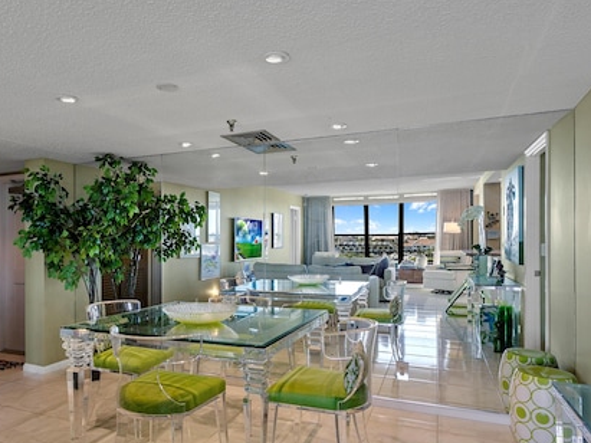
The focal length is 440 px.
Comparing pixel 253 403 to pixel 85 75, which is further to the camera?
pixel 253 403

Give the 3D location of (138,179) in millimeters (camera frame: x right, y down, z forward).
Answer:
(-1608, -434, 4379)

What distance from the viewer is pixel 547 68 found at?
252 centimetres

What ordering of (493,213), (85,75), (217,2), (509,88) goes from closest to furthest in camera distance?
1. (217,2)
2. (85,75)
3. (509,88)
4. (493,213)

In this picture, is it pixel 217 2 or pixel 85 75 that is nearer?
pixel 217 2

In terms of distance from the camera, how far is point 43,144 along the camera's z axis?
12.1 feet

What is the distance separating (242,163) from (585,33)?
9.31 ft

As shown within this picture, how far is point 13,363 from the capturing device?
4433 mm

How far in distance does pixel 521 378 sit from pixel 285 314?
60.0 inches

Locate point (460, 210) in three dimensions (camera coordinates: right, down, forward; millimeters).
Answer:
(2045, -116, 5989)

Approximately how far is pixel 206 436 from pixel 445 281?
5.26 meters

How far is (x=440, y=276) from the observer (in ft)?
23.8

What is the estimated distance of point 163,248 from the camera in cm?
447

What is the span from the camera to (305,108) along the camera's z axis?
120 inches

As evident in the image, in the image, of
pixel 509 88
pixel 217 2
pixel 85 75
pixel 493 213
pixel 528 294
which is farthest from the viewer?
pixel 493 213

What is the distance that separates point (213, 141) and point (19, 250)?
2.87 metres

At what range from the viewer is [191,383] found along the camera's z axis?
92.7 inches

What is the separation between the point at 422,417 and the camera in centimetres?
340

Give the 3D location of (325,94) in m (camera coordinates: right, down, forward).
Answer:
(0.16, -0.75, 2.77)

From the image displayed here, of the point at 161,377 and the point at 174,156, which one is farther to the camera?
the point at 174,156

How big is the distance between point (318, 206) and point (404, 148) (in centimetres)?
117

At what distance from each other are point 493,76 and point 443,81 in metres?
0.25

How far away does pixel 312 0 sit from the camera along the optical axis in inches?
65.8
